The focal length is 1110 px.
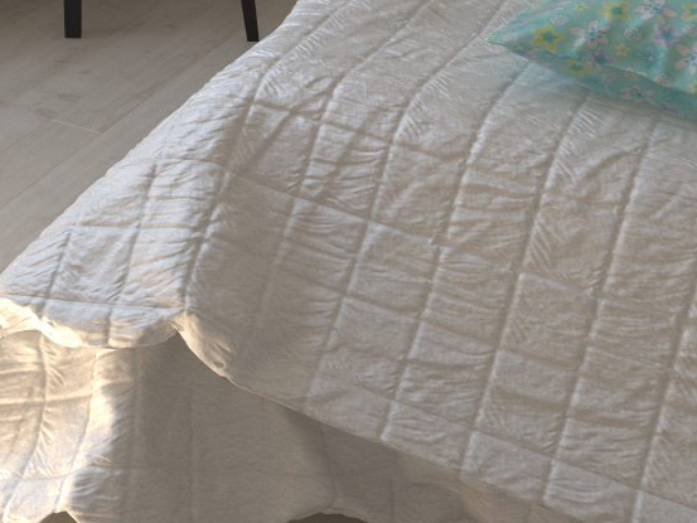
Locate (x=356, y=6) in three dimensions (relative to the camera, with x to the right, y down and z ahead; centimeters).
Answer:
(1, -31, 134)

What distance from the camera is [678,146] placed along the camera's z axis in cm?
113

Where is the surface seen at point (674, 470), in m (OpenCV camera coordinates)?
(0.31, 0.19, 1.09)

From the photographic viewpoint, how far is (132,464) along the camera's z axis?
3.72ft

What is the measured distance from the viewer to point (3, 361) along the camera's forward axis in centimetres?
125

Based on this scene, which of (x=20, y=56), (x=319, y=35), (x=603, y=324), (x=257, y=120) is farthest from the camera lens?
(x=20, y=56)

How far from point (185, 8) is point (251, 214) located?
63.8 inches

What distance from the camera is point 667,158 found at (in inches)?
43.8

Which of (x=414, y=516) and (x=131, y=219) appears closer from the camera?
(x=131, y=219)

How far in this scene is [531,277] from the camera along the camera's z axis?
1.12 meters

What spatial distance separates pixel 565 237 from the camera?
1099 mm

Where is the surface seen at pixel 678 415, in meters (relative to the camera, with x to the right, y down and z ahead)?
(0.31, 0.14, 1.09)

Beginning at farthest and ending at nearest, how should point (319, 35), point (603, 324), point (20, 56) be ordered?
1. point (20, 56)
2. point (319, 35)
3. point (603, 324)

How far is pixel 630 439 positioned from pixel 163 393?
1.53ft

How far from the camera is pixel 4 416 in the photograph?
125 centimetres

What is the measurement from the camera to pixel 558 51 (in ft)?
3.83

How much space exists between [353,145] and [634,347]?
1.12ft

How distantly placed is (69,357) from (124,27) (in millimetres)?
1447

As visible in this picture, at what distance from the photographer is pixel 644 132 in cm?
115

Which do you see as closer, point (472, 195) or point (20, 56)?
point (472, 195)

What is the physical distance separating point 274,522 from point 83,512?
8.0 inches

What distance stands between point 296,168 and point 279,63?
13 cm

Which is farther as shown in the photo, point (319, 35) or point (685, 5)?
point (319, 35)
